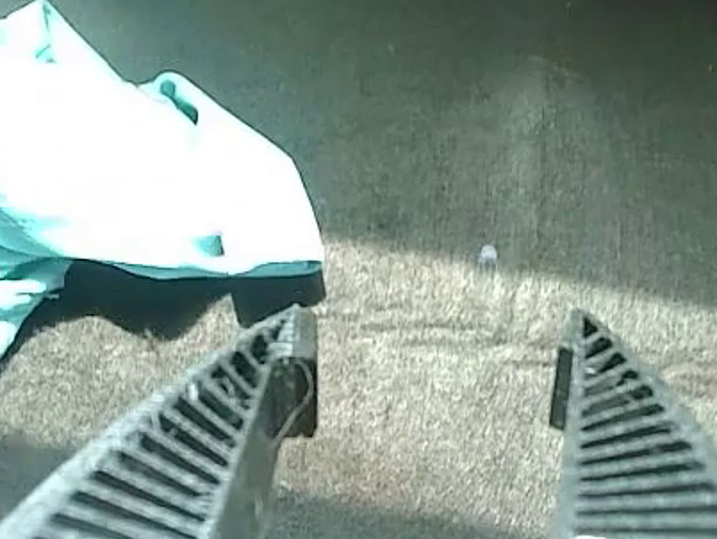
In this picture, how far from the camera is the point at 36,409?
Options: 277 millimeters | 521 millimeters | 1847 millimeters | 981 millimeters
277 millimeters
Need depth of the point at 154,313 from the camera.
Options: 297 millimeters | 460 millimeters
297 millimeters
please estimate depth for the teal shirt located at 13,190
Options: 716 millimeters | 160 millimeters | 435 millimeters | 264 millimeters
264 millimeters
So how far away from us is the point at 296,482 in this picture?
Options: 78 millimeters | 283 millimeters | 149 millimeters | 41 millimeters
283 millimeters
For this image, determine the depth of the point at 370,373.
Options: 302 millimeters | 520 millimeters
302 millimeters
